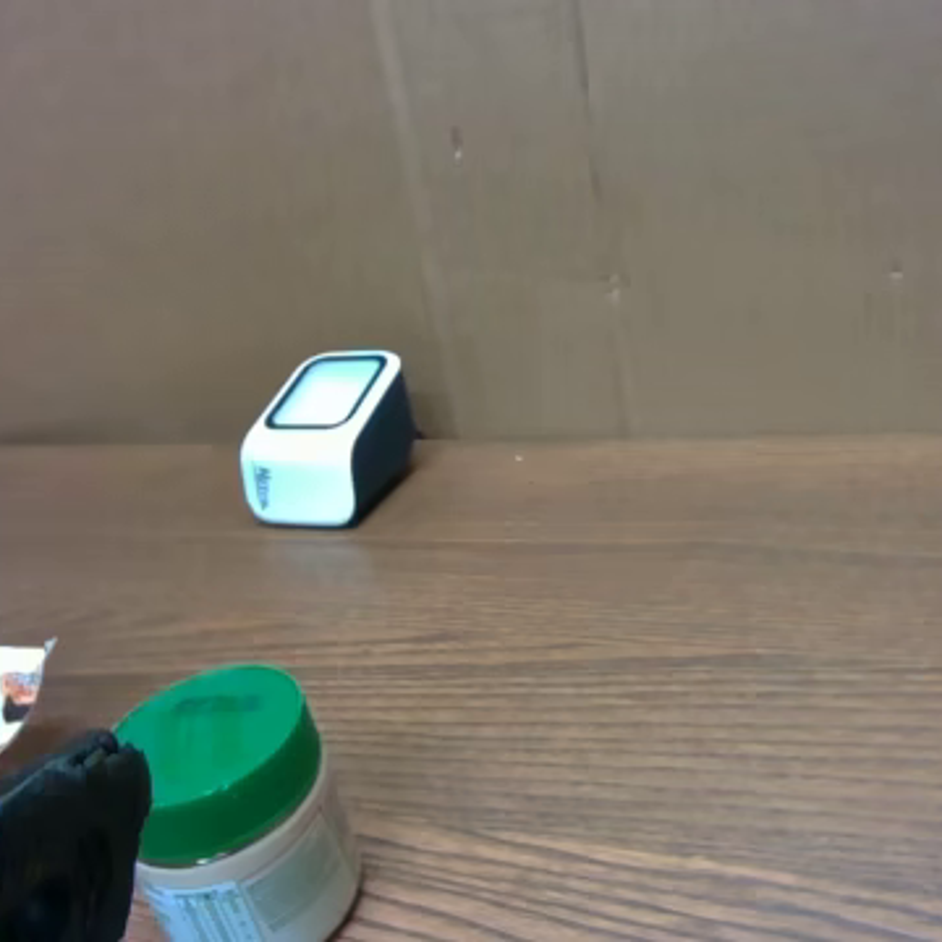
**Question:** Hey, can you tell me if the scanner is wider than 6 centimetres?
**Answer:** yes

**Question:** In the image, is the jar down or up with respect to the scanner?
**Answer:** down

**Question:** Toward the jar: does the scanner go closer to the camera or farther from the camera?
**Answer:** closer

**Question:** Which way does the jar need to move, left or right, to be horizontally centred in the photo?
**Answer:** right

